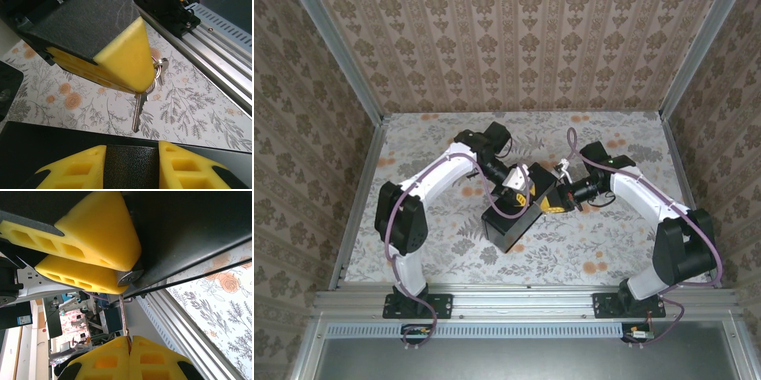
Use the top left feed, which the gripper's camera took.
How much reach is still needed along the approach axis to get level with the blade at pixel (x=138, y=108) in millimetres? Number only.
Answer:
12
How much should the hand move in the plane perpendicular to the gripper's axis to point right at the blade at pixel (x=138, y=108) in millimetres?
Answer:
5 to the right, 23 up
